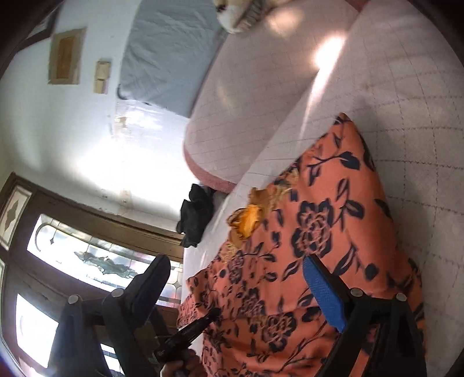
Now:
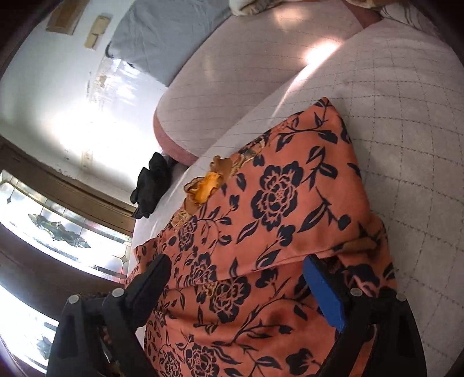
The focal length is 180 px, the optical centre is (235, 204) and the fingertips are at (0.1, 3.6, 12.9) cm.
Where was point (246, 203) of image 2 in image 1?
[286, 241]
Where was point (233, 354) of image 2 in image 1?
out of view
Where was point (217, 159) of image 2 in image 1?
[255, 190]
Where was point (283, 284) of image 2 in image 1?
[325, 322]
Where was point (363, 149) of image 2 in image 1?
[397, 173]
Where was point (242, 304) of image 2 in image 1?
[290, 336]
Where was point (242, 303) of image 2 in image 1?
[290, 336]
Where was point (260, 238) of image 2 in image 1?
[302, 278]
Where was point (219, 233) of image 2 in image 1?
[265, 270]
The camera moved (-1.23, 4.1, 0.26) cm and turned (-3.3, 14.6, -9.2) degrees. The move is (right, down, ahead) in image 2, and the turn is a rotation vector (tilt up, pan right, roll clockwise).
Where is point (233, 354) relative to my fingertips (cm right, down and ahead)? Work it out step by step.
Match in image 1: out of view, so can't triangulate
Depth by eye: about 14.4 cm
Right of the camera: about -0.3 cm
Down from the camera: about 16.1 cm
From the fingertips = (right, down, depth) - fingertips = (-0.3, 16.1, 14.4) - (0.1, 3.6, 12.9) = (-0.4, 12.5, 1.5) cm
Is that point where the fingertips would close? no
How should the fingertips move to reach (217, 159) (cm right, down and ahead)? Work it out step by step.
Match in image 1: (255, 190)
Lens distortion: too large to triangulate
Depth by eye: about 32.7 cm
Right of the camera: about -3.3 cm
Down from the camera: about -8.5 cm
From the fingertips = (right, down, depth) - fingertips = (-3.3, -8.5, 32.7) - (0.1, 3.6, 12.9) = (-3.4, -12.1, 19.8) cm
Is that point where the fingertips would close? no
